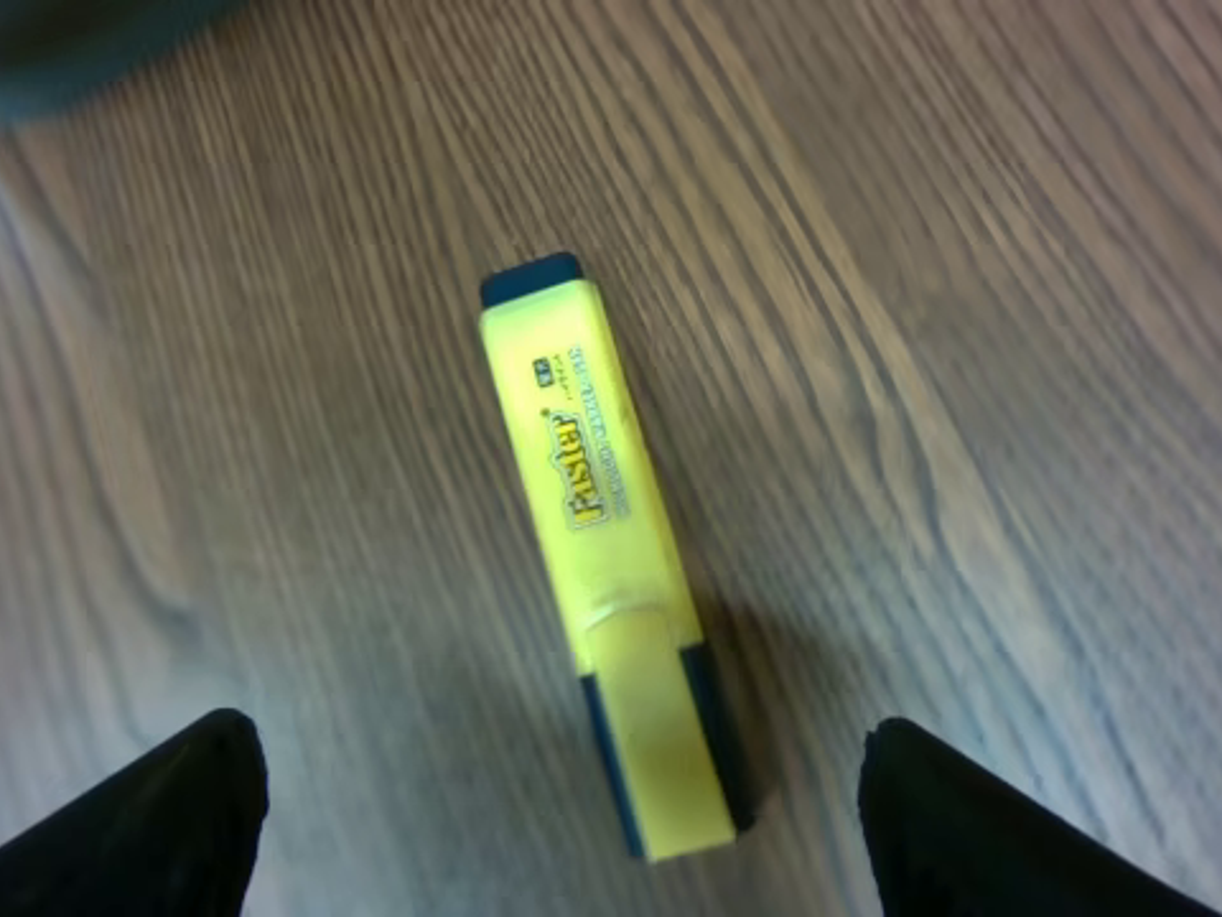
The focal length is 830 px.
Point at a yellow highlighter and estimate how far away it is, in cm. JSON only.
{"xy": [668, 747], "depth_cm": 14.3}
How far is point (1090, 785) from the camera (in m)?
0.15
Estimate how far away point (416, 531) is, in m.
0.18
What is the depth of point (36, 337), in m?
0.20
